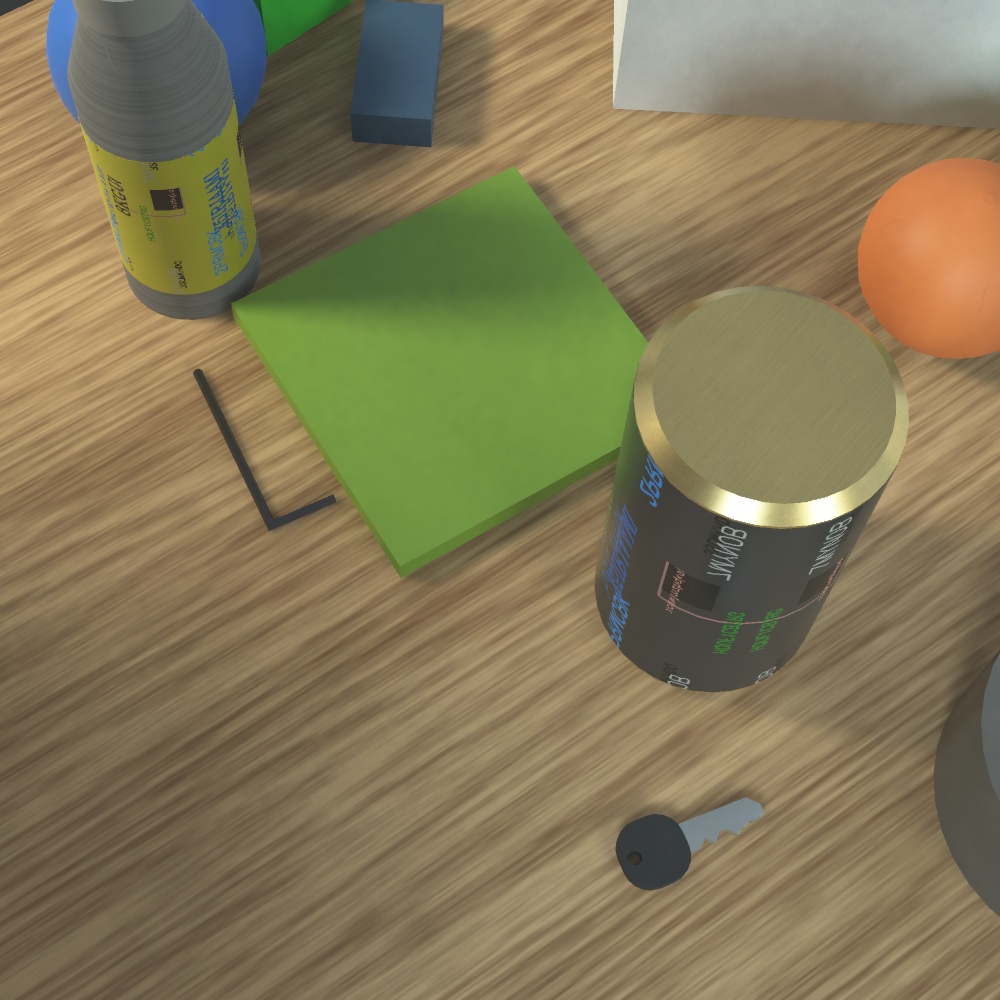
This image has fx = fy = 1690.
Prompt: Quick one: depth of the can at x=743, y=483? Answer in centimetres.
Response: roughly 38.9 centimeters

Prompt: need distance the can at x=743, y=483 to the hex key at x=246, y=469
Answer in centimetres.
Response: roughly 18.8 centimeters

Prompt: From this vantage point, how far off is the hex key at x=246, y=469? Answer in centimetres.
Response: roughly 52.0 centimeters

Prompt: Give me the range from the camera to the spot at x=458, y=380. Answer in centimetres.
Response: roughly 53.0 centimeters

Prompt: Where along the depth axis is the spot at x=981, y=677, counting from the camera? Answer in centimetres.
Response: roughly 46.4 centimeters

